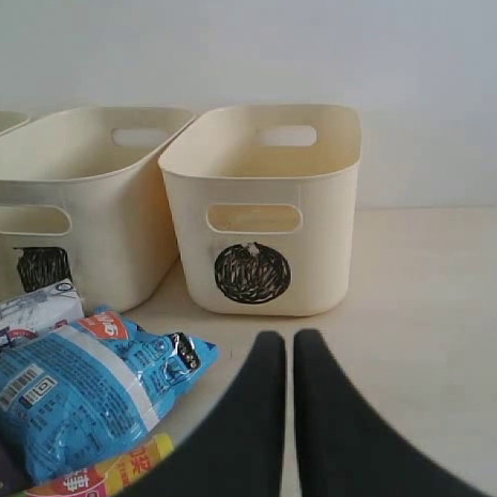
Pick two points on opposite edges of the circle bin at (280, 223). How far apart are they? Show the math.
Actual size ≈ 15.7 cm
Edges: (171, 210), (354, 210)
Apparent size = 354 − 171 = 183 px
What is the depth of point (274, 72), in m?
0.62
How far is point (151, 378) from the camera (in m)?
0.35
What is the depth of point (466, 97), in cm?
62.1
